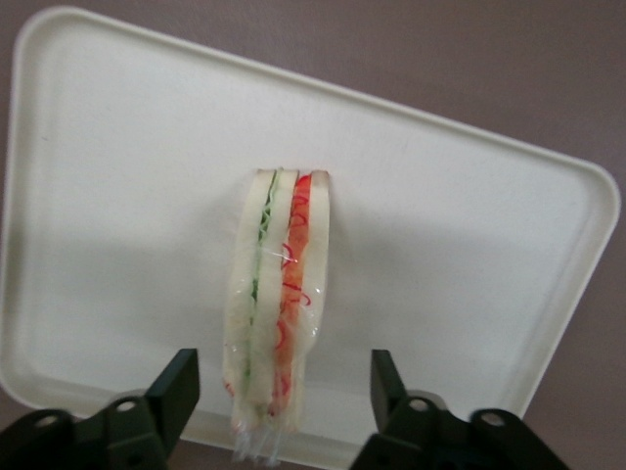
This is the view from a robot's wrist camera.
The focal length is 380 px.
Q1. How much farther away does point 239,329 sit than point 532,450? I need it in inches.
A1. 3.8 inches

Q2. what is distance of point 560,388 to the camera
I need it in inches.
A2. 11.3 inches

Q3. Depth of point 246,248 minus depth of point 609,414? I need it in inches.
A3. -3.7 inches

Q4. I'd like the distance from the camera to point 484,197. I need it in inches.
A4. 9.8 inches

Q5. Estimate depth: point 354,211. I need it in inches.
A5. 9.8 inches

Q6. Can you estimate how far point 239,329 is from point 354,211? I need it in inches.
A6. 4.3 inches

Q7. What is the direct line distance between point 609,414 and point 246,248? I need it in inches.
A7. 12.2 inches

